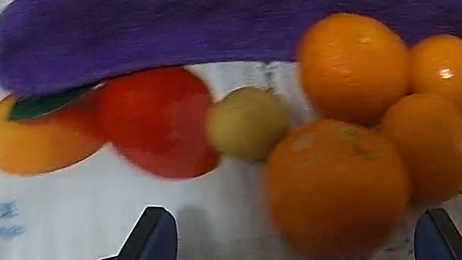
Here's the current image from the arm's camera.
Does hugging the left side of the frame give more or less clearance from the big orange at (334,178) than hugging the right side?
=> more
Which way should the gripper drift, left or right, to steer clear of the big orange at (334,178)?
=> left
